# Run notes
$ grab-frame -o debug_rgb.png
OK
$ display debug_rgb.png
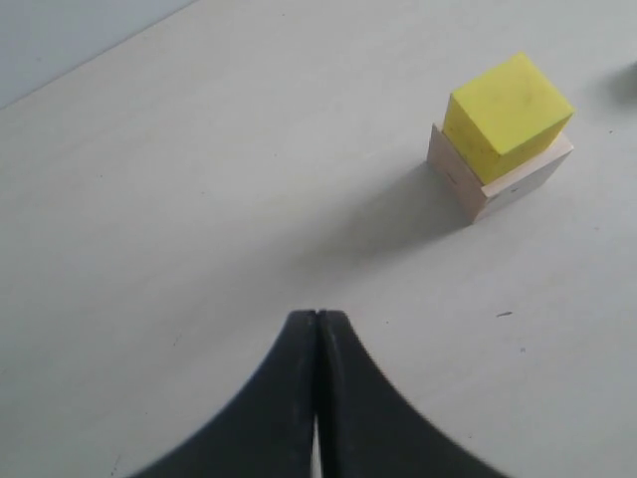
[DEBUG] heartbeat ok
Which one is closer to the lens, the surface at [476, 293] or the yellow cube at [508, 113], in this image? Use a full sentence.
Comparing how far the surface at [476, 293] and the yellow cube at [508, 113] are from the camera, the nearer is the yellow cube at [508, 113].

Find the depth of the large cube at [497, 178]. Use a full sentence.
Relative to the camera, the large cube at [497, 178] sits at a depth of 0.390 m.

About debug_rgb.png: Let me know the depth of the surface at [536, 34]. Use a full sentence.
Looking through the camera, the surface at [536, 34] is about 0.510 m away.

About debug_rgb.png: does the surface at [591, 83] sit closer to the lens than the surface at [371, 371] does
no

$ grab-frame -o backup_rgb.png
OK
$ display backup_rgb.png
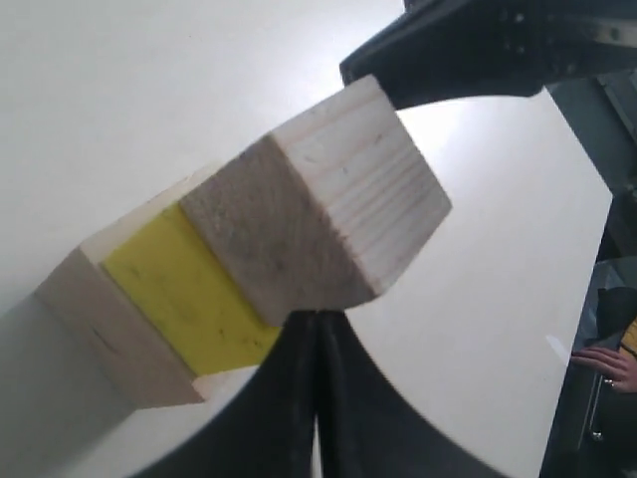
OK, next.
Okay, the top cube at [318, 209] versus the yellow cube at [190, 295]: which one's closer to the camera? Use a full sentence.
Of the yellow cube at [190, 295] and the top cube at [318, 209], the one nearer the lens is the top cube.

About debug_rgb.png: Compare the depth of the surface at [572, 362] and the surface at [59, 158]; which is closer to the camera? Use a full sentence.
Of the surface at [572, 362] and the surface at [59, 158], the lower depth value goes to the surface at [572, 362].

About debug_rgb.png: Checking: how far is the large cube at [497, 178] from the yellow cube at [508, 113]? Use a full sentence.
A string stretched from the large cube at [497, 178] to the yellow cube at [508, 113] would measure 0.064 m.

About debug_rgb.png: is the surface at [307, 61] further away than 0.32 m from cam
yes

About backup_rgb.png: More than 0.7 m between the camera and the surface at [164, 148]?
no

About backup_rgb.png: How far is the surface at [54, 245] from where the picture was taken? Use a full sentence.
The depth of the surface at [54, 245] is 0.252 m.

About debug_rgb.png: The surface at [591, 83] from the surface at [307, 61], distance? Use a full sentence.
The distance of the surface at [591, 83] from the surface at [307, 61] is about 0.290 m.

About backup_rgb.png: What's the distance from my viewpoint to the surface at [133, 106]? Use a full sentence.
In camera coordinates, the surface at [133, 106] has a depth of 0.305 m.

